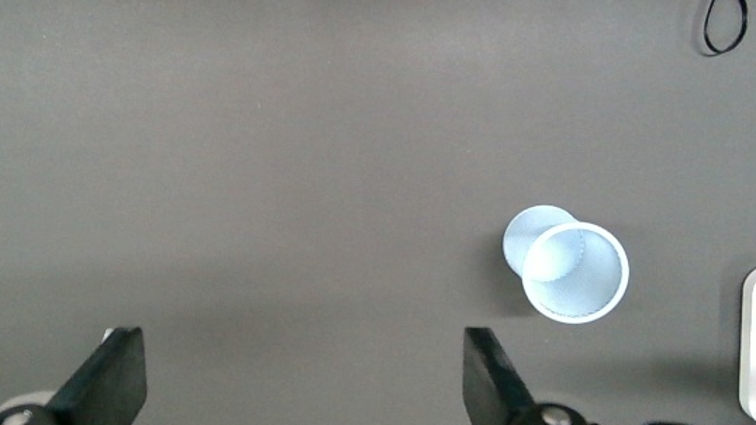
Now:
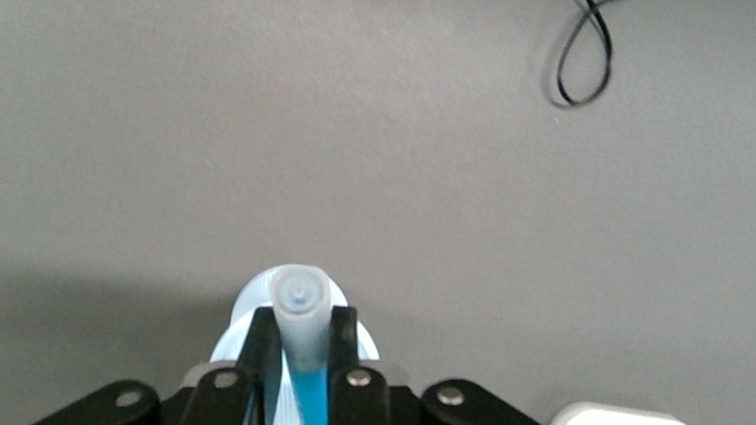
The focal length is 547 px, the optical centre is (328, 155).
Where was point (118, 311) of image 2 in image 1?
[432, 254]
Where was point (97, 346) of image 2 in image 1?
[424, 277]
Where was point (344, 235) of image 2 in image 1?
[567, 179]
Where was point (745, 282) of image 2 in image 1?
out of view
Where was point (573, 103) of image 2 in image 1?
[720, 51]
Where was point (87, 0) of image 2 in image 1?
[372, 66]
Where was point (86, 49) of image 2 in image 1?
[378, 97]
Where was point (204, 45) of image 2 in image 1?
[450, 76]
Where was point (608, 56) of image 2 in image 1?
[744, 9]
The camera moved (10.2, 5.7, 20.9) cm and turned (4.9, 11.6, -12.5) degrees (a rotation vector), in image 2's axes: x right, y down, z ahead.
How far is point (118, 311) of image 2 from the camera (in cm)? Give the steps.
In image 1: (432, 254)
Lens distortion: small
Corrected for the turn = (432, 254) rotated by (-4.9, -11.6, 12.5) degrees = (293, 310)
Disparity in x = 293 - 118 = 175 px
Pixels from centre = 293 - 328 = -35 px
Depth = (focal length · move right - pixels from centre · move ahead) / disparity = (547 · 10.2 - (-35) · 20.9) / 175 = (5579.4 - (-731.5)) / 175 = 6310.9 / 175 = 36.1 cm
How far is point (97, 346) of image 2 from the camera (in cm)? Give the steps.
In image 1: (424, 277)
Lens distortion: small
Corrected for the turn = (424, 277) rotated by (-4.9, -11.6, 12.5) degrees = (280, 332)
Disparity in x = 280 - 97 = 183 px
Pixels from centre = 280 - 328 = -48 px
Depth = (focal length · move right - pixels from centre · move ahead) / disparity = (547 · 10.2 - (-48) · 20.9) / 183 = (5579.4 - (-1003.2)) / 183 = 6582.6 / 183 = 36.0 cm
